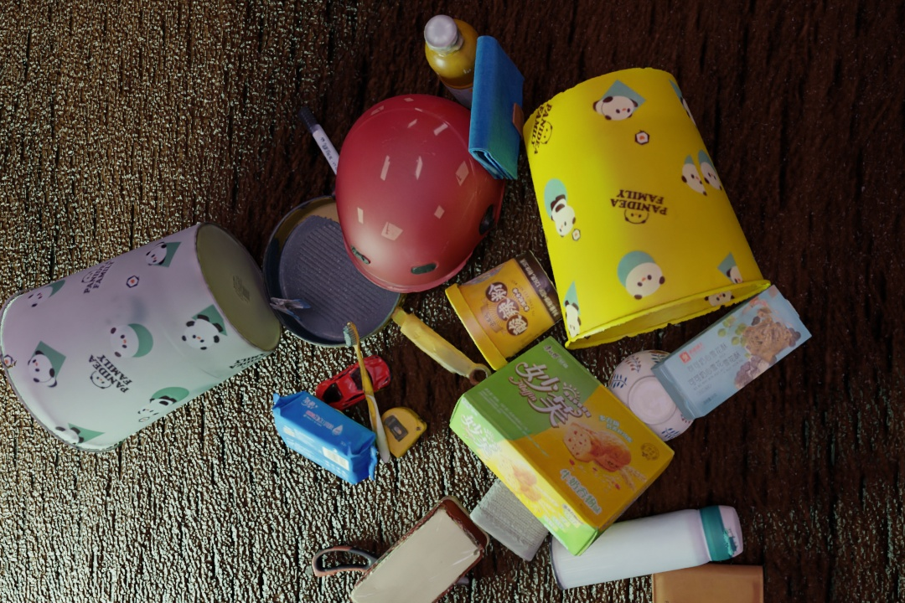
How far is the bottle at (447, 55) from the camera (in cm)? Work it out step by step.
Edge pixels: (467, 23), (459, 102)
True size ~ 9.4 cm
Apparent size = sqrt((467 - 459)**2 + (102 - 23)**2) = 79 px
Focal length ~ 770 px
Distance from the camera = focal length * true size / apparent size = 770 * 9.4 / 79 = 91.6 cm
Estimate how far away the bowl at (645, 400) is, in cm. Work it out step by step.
Edge pixels: (632, 353), (664, 440)
True size ~ 11.2 cm
Apparent size = sqrt((664 - 632)**2 + (440 - 353)**2) = 93 px
Distance from the camera = focal length * true size / apparent size = 770 * 11.2 / 93 = 92.7 cm
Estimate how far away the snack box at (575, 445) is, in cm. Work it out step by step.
Edge pixels: (491, 375), (626, 509)
True size ~ 21.9 cm
Apparent size = sqrt((626 - 491)**2 + (509 - 375)**2) = 190 px
Distance from the camera = focal length * true size / apparent size = 770 * 21.9 / 190 = 88.8 cm
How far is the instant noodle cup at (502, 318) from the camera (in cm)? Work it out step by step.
Edge pixels: (466, 331), (550, 279)
True size ~ 12.0 cm
Apparent size = sqrt((550 - 466)**2 + (331 - 279)**2) = 99 px
Distance from the camera = focal length * true size / apparent size = 770 * 12.0 / 99 = 93.3 cm
